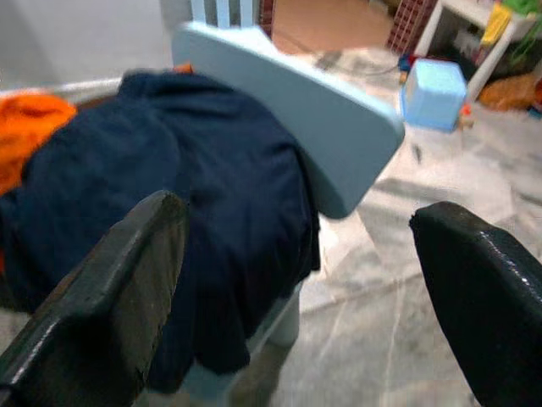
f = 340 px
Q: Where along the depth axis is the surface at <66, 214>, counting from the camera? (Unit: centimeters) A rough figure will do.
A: 26 cm
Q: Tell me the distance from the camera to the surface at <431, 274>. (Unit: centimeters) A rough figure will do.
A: 9 cm
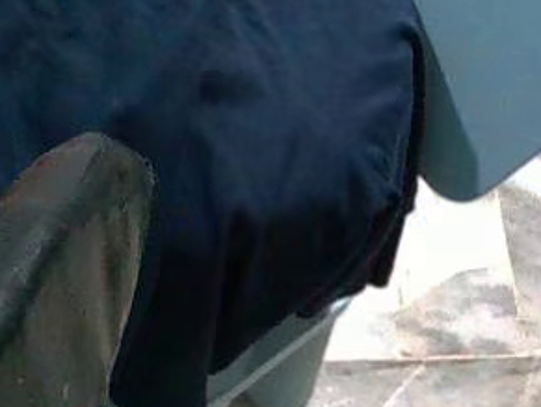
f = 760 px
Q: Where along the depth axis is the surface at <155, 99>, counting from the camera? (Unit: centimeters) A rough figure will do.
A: 33 cm
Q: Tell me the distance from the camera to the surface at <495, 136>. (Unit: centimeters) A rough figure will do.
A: 50 cm
